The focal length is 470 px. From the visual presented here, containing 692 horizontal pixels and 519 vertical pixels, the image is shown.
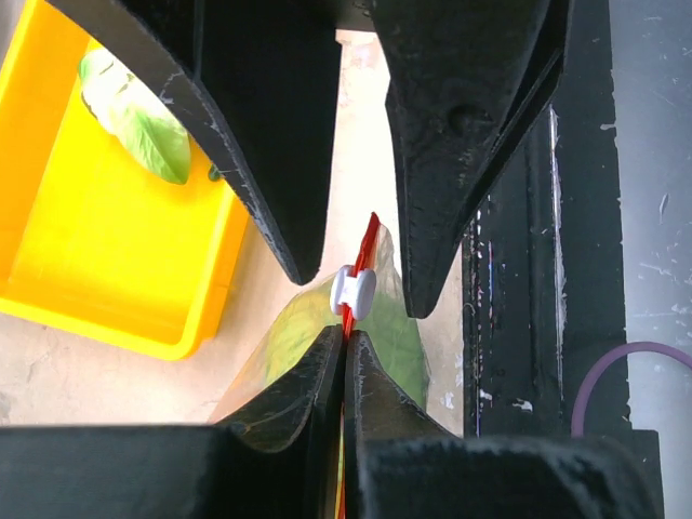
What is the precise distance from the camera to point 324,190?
0.481ft

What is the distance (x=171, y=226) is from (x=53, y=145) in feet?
0.51

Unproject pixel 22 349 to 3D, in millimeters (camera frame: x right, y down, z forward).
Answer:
(-300, 84, 445)

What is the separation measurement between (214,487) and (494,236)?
0.36 metres

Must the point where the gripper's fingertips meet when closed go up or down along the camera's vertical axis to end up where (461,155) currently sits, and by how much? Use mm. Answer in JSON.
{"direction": "up", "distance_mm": 44}

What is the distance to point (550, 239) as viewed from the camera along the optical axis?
1.185 ft

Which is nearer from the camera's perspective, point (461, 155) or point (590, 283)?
point (461, 155)

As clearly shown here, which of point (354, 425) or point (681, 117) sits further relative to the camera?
point (681, 117)

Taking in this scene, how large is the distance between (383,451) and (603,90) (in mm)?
424

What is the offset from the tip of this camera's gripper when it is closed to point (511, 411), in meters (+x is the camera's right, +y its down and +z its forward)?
(0.127, 0.092, 0.202)

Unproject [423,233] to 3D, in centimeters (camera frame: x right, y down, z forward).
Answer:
(1.8, -0.6, 10.6)

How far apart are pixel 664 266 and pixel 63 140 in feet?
1.79

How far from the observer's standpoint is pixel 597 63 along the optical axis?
1.225 ft

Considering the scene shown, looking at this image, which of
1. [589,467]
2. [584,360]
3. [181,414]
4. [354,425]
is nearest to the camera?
[589,467]

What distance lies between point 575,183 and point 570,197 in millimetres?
12

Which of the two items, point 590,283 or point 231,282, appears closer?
point 590,283

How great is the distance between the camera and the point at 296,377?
0.10 meters

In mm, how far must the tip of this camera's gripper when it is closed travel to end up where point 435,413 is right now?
247

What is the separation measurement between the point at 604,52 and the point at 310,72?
355 mm

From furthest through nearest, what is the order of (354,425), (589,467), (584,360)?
(584,360) → (354,425) → (589,467)

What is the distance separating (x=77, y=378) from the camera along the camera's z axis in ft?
1.41

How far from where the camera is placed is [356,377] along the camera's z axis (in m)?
0.10

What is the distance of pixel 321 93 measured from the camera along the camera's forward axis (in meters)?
0.13

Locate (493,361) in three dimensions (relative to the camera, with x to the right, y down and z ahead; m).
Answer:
(0.116, 0.080, 0.359)

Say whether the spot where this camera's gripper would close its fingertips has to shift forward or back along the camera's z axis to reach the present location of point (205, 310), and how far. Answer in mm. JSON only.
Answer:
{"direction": "forward", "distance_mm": 210}

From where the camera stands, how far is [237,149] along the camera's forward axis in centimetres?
10.7

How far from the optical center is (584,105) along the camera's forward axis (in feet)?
1.22
